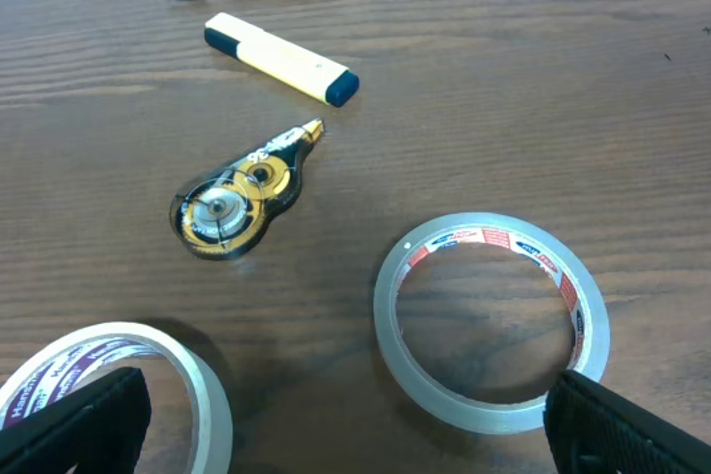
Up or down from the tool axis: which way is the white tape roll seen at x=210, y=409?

It's down.

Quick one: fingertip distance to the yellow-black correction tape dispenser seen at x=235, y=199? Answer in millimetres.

About 143 millimetres.

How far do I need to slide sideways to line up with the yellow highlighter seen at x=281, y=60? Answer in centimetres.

3.8 centimetres left, more or less.

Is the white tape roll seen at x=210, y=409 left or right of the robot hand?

From what I can see, left.

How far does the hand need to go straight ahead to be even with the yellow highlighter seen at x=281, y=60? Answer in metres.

The yellow highlighter seen at x=281, y=60: 0.216 metres.

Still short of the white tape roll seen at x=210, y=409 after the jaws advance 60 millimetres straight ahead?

no

